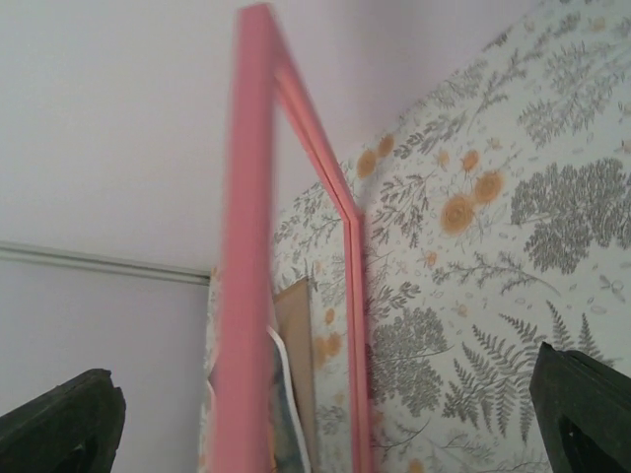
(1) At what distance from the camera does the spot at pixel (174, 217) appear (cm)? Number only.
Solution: 77.9
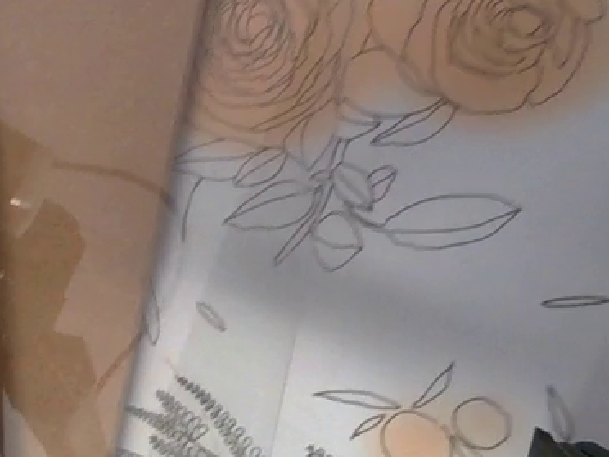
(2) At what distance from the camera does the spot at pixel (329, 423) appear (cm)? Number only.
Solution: 12.2
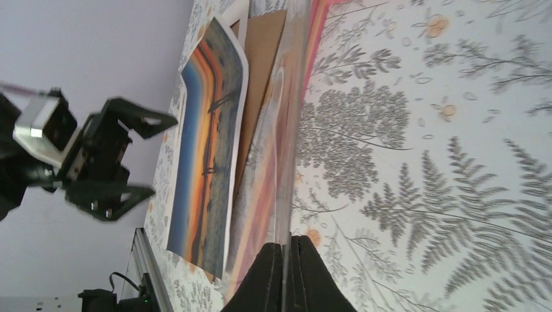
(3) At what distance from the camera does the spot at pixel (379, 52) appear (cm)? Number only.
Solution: 24.2
